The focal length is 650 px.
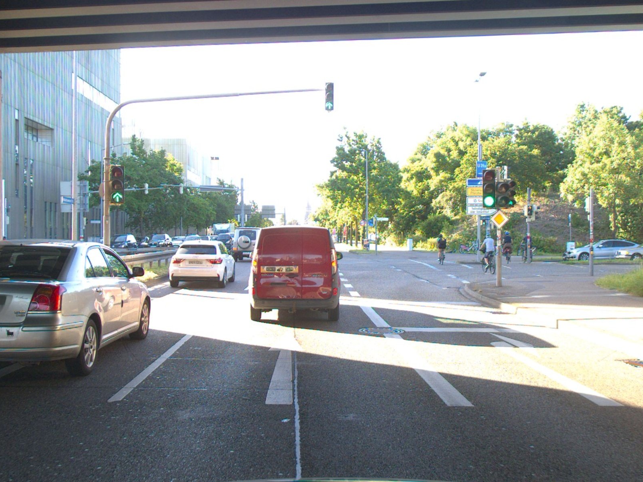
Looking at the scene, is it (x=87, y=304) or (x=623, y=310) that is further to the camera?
(x=623, y=310)

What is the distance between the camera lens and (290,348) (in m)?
9.31

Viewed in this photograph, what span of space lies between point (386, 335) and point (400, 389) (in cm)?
372

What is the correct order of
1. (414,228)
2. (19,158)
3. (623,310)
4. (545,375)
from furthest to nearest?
(414,228) → (19,158) → (623,310) → (545,375)

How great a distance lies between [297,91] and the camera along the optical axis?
2019cm

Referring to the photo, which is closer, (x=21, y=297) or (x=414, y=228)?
(x=21, y=297)

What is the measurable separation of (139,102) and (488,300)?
11815mm

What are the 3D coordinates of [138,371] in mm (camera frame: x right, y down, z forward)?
(-2138, 1454, 7547)

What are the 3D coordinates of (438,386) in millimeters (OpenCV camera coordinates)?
(1267, 1497, 7034)

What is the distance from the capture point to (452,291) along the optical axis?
19.6 metres

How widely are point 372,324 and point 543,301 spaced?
505 centimetres

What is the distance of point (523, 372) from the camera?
7.78 meters

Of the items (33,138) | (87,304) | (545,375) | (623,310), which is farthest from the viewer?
(33,138)

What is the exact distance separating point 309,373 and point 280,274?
4.40m

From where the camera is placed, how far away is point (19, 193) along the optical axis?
60.2 metres

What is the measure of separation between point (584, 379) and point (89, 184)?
6679 cm

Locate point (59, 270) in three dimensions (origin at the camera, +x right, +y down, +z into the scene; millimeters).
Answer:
(-2761, 298, 6810)

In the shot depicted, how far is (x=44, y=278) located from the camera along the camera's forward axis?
6494mm

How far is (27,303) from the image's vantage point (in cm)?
625

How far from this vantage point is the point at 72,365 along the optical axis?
672 cm

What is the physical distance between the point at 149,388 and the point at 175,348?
2.53 m

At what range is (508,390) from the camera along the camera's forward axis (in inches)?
270

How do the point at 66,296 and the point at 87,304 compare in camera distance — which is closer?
the point at 66,296
